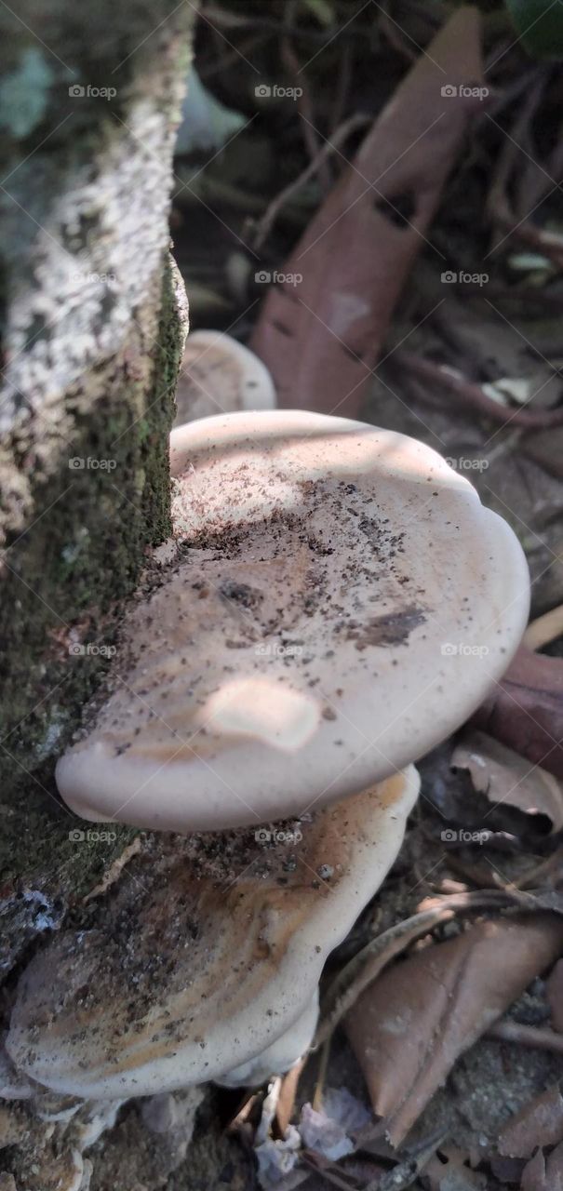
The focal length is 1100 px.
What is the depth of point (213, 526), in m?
0.266
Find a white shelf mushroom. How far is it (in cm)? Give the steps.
Location: (300, 628)
Edges: (86, 817), (457, 475)
Apparent size = sqrt((457 - 86)^2 + (817 - 475)^2) = 505 px
Real size ≈ 10.5 cm
Distance from the camera = focal length * real size / apparent size = 1100 * 10.5 / 505 = 22.9 cm
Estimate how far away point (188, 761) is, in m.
0.210
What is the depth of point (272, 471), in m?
0.273
